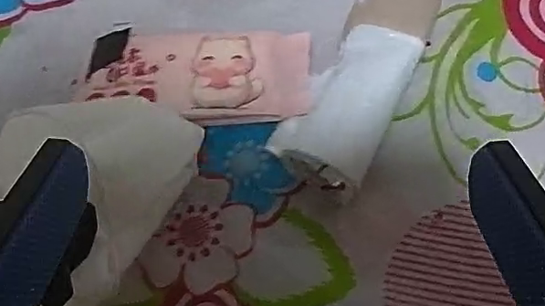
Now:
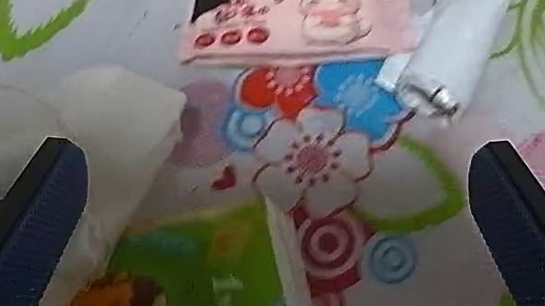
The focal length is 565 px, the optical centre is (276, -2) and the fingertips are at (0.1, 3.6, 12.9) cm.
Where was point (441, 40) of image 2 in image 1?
[337, 104]
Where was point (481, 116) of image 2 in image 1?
[379, 188]
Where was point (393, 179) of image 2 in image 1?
[275, 257]
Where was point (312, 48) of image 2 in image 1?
[200, 112]
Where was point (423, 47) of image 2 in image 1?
[316, 112]
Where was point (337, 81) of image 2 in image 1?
[225, 147]
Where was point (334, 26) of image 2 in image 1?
[224, 88]
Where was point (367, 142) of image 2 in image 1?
[251, 217]
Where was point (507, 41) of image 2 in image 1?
[416, 101]
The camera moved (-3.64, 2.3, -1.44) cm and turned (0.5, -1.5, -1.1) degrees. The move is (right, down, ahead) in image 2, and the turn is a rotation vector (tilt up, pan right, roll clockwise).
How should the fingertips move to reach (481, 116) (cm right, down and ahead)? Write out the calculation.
Match in image 1: (379, 188)
Lens distortion: too large to triangulate
Estimated depth: about 19.3 cm
Right of the camera: about 7.5 cm
Down from the camera: about 4.3 cm
Offset = (right, down, depth) - fingertips = (7.5, 4.3, 19.3) - (0.1, 3.6, 12.9) = (7.4, 0.7, 6.4) cm
Between the fingers? no
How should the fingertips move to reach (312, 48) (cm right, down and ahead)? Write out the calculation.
Match in image 1: (200, 112)
Lens distortion: small
With the camera's turn undone = (200, 112) rotated by (-0.5, 1.5, 1.1) degrees = (213, 115)
Disparity in x = 213 - 312 = -99 px
Pixels from centre = 213 - 276 = -63 px
Depth = (focal length * move right - pixels from centre * move ahead) / disparity = (565 * (-3.64) - (-63) * (-1.44)) / (-99) = (-2056.6 - 90.72) / (-99) = -2147.32 / (-99) = 21.7 cm
Right of the camera = (x - centre x) * depth / focal length = (312 - 276) * 21.7 / 565 = 1.4 cm
Down from the camera = (y - centre y) * depth / focal length = (48 - (-2)) * 21.7 / 565 = 1.9 cm
Offset = (right, down, depth) - fingertips = (1.4, 1.9, 21.7) - (0.1, 3.6, 12.9) = (1.3, -1.7, 8.8) cm
Between the fingers? no
